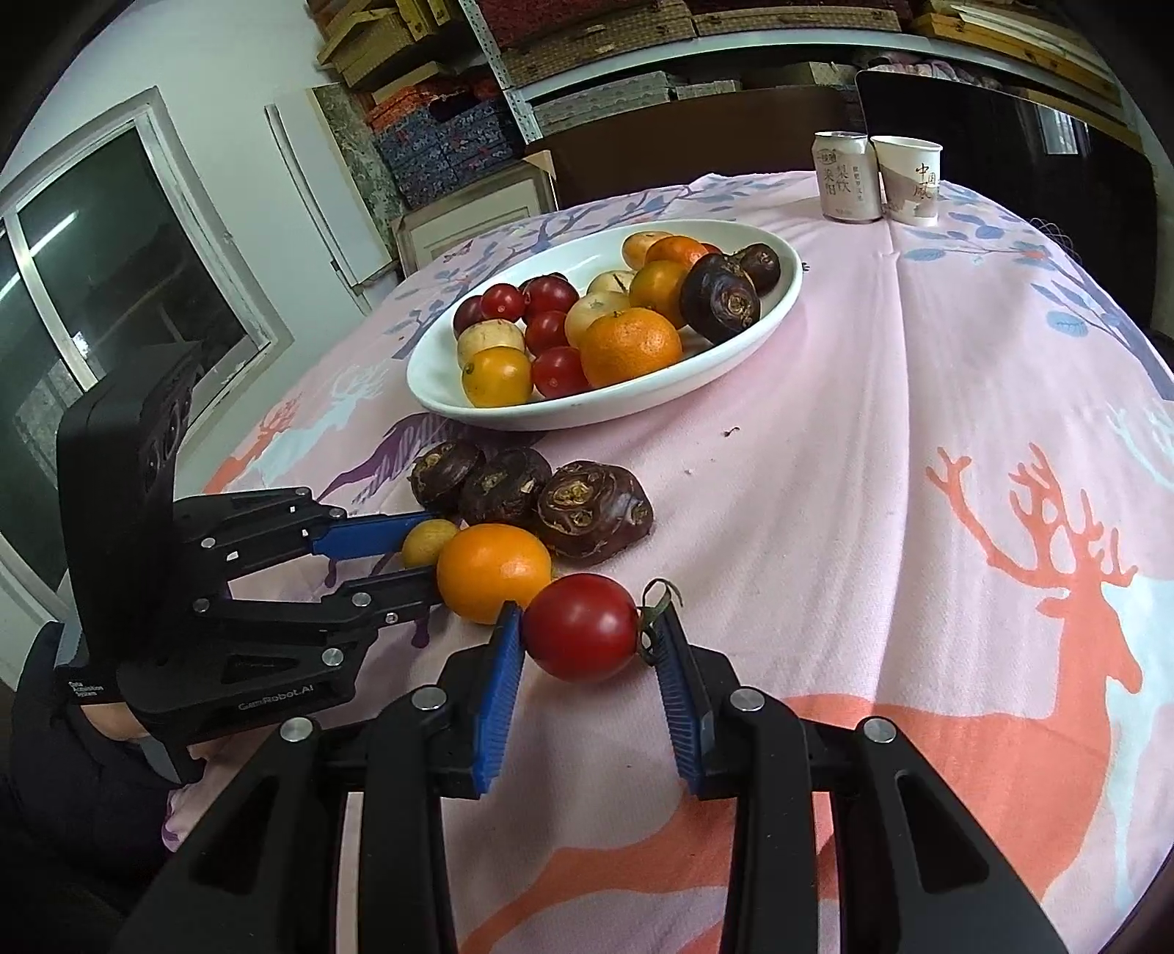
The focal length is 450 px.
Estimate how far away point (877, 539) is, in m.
0.126
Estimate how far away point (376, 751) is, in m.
0.059
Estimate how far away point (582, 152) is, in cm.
98.7
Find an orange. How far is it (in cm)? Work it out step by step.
Location: (633, 343)
Edges: (581, 359), (676, 329)
Size in the image = √((676 - 581)² + (359 - 329)²) = 100 px
True size ≈ 4.4 cm
Distance from the camera = focal length · true size / size in the image = 450 · 4.4 / 100 = 19.8 cm
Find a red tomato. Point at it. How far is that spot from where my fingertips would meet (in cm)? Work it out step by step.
Where the fingertips would meet: pixel (594, 624), depth ≈ 12.9 cm
Red tomato: pixel (580, 624), depth ≈ 10.6 cm
Ahead = object depth - fingertip depth = 10.6 - 12.9 = -2.3 cm
Right of the fingertips ≈ -0.3 cm
Down from the fingertips ≈ -0.7 cm
Total distance = √(ahead² + right² + down²) = √((-2.3)² + (-0.3)² + (-0.7)²) = 2.4 cm
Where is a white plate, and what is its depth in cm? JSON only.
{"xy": [434, 376], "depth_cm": 27.5}
